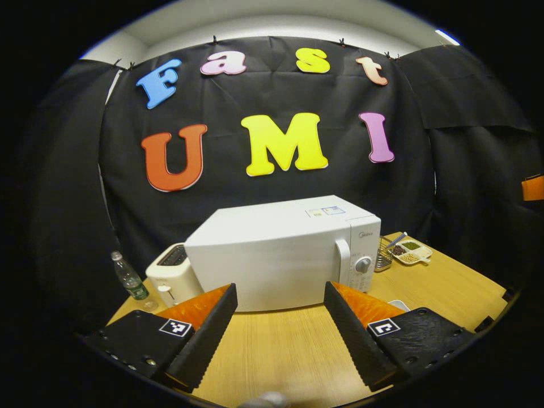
Which is farther away in this picture, the microwave located at (286, 258) or point (417, 135)? Reply in plain English. My answer is point (417, 135).
Which is nearer in depth, point (272, 158) or point (320, 263)? Reply in plain English. That's point (320, 263).
I need the actual distance from the microwave located at (286, 258) to point (419, 128), not the on-screen one. Reply in plain English. Approximately 110.1 cm.
From this vantage point, how far off is point (419, 128)? Reply in plain English. Close to 70.2 cm.
